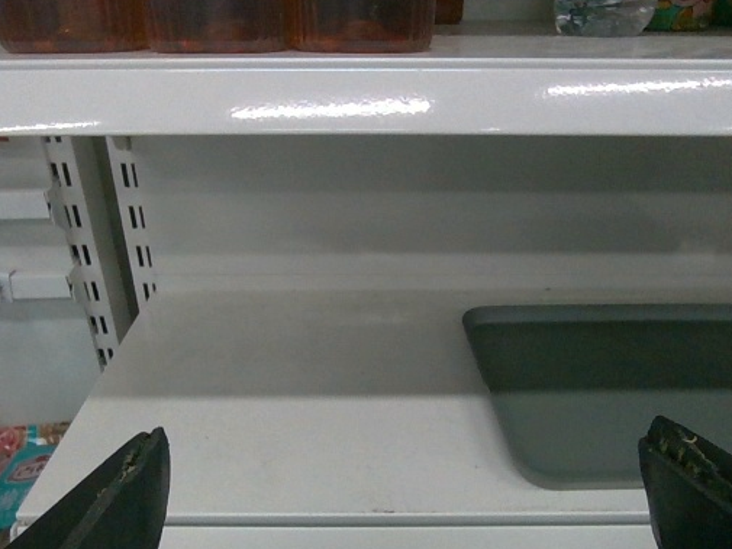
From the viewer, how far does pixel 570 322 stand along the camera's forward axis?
2.057 ft

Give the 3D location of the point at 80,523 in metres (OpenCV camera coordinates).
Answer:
(-0.037, 0.032, 0.072)

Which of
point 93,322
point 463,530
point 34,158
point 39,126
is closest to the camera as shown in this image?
point 39,126

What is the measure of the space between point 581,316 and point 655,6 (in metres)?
0.319

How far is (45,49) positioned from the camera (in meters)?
0.309

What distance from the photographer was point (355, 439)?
46.5 cm

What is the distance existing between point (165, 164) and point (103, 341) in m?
0.248

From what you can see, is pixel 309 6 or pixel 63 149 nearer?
pixel 309 6

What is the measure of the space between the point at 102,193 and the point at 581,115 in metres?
0.542

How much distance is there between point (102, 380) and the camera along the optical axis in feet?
1.752

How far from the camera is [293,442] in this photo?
46.2cm

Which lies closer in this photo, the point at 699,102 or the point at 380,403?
the point at 699,102

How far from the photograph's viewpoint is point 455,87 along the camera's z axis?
0.893 ft

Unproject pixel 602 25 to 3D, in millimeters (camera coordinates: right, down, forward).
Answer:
(151, -160, 394)

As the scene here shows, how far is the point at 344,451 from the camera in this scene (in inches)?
17.87

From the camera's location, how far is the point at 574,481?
0.415 m

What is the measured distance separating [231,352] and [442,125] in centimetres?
37.5

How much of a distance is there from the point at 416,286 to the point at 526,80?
428 millimetres

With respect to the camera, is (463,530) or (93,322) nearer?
(463,530)

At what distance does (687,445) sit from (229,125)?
241 millimetres

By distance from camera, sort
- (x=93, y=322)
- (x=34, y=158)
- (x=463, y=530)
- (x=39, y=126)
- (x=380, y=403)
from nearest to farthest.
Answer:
(x=39, y=126)
(x=463, y=530)
(x=380, y=403)
(x=34, y=158)
(x=93, y=322)

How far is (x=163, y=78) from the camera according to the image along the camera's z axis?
0.268m

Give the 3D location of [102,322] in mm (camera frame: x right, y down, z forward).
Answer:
(-323, 58, 703)
